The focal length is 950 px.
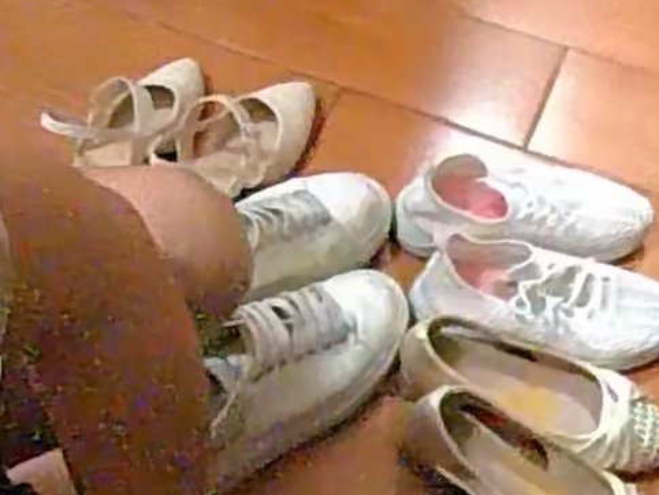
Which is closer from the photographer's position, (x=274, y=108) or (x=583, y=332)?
(x=583, y=332)

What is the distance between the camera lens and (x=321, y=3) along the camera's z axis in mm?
1088

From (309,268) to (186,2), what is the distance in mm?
466

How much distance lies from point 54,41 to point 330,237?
1.791 ft

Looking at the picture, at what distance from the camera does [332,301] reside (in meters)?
0.790

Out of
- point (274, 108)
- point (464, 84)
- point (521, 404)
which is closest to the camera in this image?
point (521, 404)

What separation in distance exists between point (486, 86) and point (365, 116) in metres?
0.177

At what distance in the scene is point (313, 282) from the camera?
0.801m

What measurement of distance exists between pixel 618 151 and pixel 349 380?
1.298 feet

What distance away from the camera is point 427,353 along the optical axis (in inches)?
29.58

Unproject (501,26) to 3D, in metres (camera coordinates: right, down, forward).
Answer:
(0.194, -0.249, 1.071)

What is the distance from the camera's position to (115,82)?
922 mm

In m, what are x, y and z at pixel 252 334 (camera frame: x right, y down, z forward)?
(-0.060, 0.067, 0.729)

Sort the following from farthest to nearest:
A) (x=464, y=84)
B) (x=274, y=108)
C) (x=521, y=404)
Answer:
(x=464, y=84)
(x=274, y=108)
(x=521, y=404)

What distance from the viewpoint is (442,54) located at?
1068 millimetres

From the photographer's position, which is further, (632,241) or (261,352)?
(632,241)

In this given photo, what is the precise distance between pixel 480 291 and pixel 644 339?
0.489ft

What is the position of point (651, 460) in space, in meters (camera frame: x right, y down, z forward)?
(0.266, 0.176, 0.777)

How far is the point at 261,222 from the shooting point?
77.9 cm

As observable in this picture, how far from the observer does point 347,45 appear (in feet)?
3.578

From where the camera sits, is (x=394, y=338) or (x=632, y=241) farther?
(x=632, y=241)

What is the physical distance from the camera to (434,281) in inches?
32.82

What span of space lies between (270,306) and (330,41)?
1.473ft
